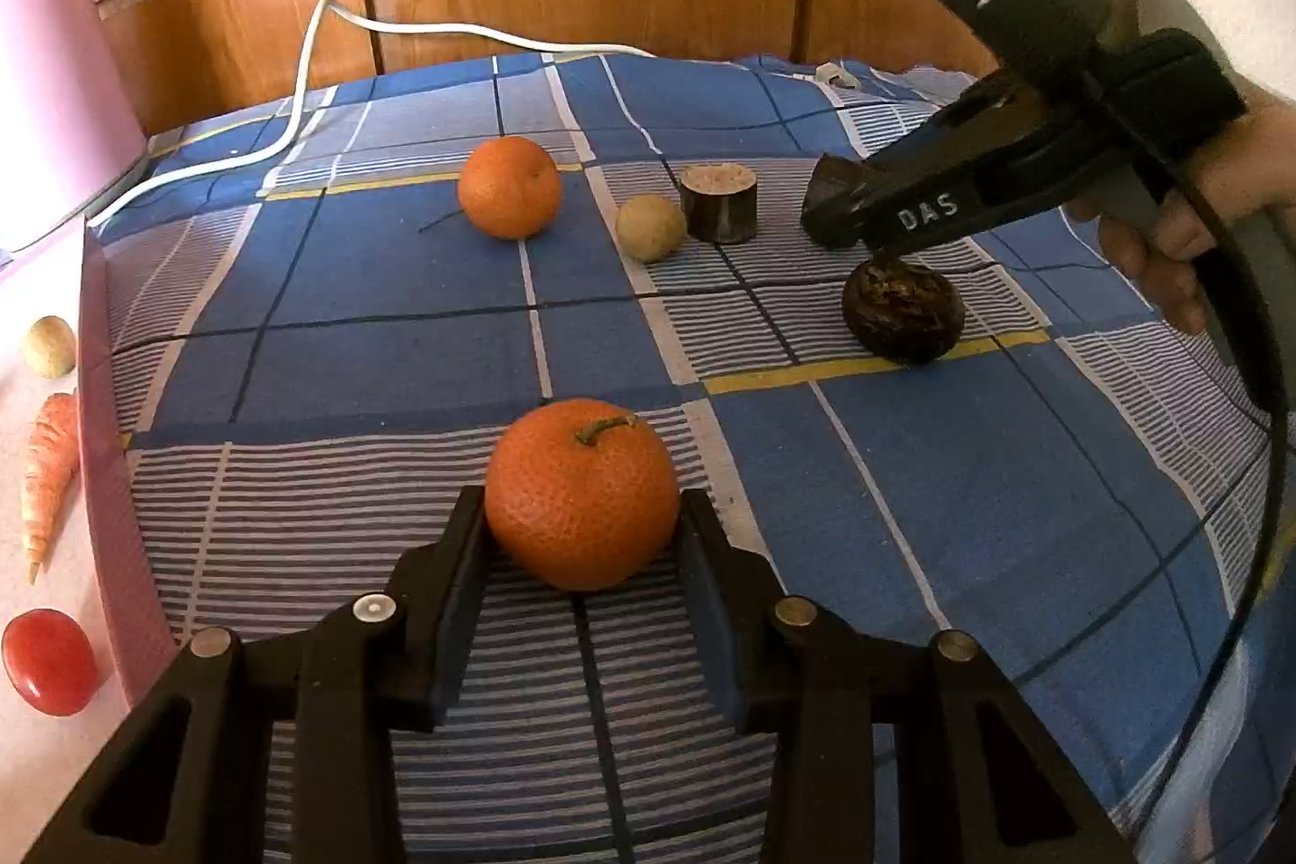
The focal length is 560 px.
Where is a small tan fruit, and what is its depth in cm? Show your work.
Pixel: (649, 227)
Opposite edges: (640, 194), (661, 261)
Apparent span = √((661 − 640)² + (261 − 194)²) = 70 px
Real span ≈ 2.6 cm
Distance from the camera = focal length × real span / apparent span = 560 × 2.6 / 70 = 20.8 cm
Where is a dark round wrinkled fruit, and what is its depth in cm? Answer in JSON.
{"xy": [903, 313], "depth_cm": 15.4}
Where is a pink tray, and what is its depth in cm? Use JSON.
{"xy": [104, 452], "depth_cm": 12.3}
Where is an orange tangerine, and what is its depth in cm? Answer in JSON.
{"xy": [581, 493], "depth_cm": 9.4}
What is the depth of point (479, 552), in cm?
9.5
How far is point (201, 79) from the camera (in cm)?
37.2
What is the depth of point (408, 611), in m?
0.07
